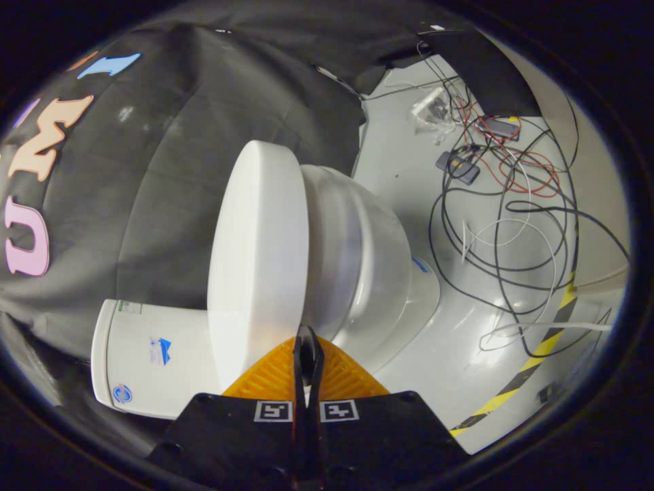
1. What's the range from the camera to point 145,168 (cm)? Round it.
Approx. 46cm
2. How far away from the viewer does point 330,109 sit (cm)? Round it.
Approx. 73cm
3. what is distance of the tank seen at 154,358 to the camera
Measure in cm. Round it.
Approx. 29cm
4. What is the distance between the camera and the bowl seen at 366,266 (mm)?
Approx. 186mm
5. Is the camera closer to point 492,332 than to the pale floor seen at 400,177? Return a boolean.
True
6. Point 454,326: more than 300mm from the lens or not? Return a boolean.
True
